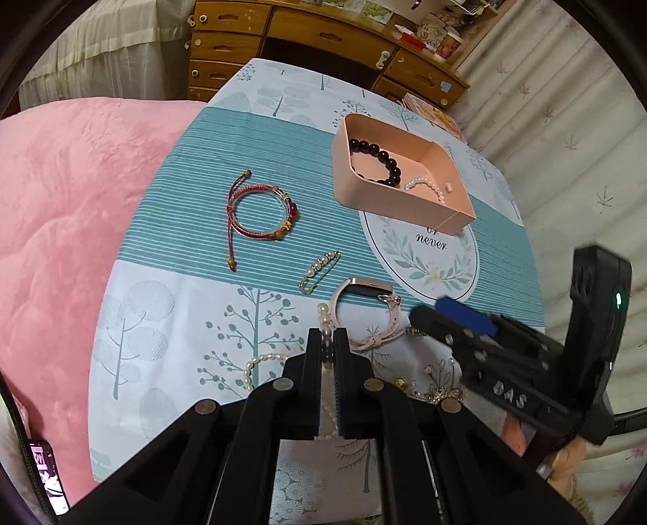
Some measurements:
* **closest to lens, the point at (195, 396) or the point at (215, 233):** the point at (195, 396)
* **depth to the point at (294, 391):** 0.074 meters
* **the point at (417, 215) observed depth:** 0.270 meters
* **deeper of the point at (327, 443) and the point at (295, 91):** the point at (295, 91)
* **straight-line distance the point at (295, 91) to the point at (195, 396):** 0.421 meters
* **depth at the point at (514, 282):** 0.339 meters
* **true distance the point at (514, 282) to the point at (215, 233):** 0.453 meters
